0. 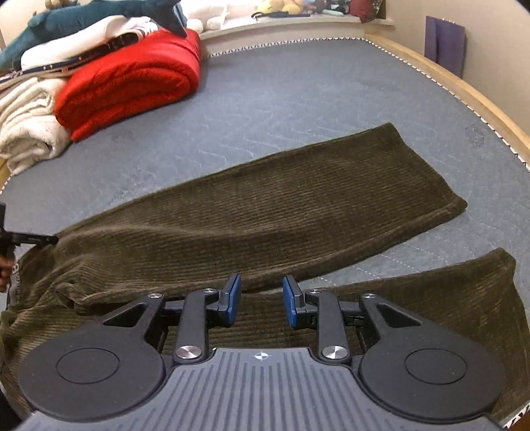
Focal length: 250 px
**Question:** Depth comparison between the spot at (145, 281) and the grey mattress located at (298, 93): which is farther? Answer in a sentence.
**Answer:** Measured from the camera, the farther of the spot at (145, 281) and the grey mattress located at (298, 93) is the grey mattress located at (298, 93).

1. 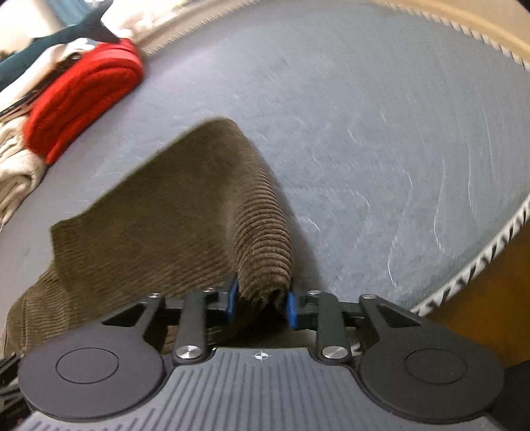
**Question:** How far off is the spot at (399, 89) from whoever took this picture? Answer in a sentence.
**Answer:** Measured from the camera, the spot at (399, 89) is 0.285 meters away.

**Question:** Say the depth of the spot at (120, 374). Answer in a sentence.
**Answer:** The distance from the camera to the spot at (120, 374) comes out to 0.045 meters.

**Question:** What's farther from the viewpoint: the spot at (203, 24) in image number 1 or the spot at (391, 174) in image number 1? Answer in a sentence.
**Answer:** Checking the spot at (203, 24) in image number 1 against the spot at (391, 174) in image number 1, the farther from the camera turns out to be the spot at (203, 24) in image number 1.

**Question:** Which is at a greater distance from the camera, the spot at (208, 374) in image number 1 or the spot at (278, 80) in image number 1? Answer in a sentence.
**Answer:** Looking at the spot at (208, 374) in image number 1 and the spot at (278, 80) in image number 1, the one further back is the spot at (278, 80) in image number 1.

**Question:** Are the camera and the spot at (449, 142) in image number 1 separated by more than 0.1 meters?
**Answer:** yes

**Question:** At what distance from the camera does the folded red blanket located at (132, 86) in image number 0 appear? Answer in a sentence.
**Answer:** The camera is separated from the folded red blanket located at (132, 86) in image number 0 by 0.688 meters.

